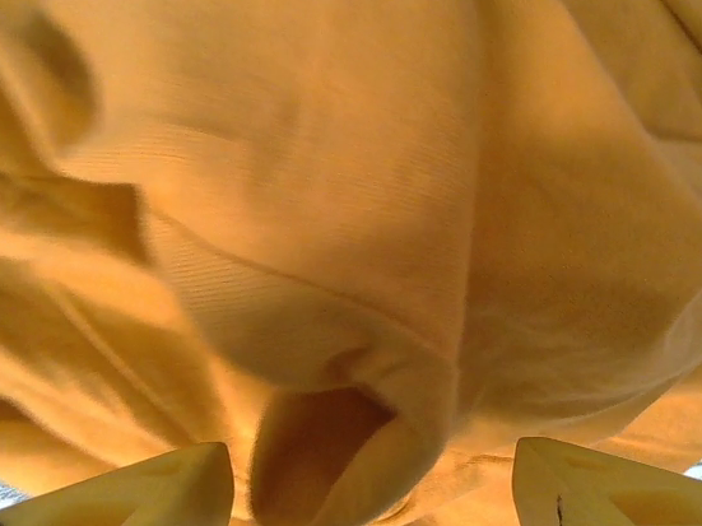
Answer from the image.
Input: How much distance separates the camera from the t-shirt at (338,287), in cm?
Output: 9.6 cm
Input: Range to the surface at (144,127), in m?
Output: 0.090 m
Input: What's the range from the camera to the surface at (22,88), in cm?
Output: 9.4 cm
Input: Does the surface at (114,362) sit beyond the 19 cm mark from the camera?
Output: No
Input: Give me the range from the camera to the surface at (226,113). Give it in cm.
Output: 9.2 cm
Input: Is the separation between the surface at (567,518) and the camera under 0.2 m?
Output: Yes
